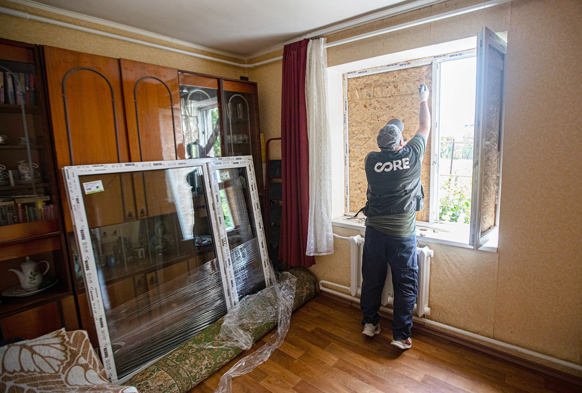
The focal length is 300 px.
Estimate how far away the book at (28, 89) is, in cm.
189.5
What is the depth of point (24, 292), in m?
1.966
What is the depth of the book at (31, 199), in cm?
194.3
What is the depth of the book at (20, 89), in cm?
186.9
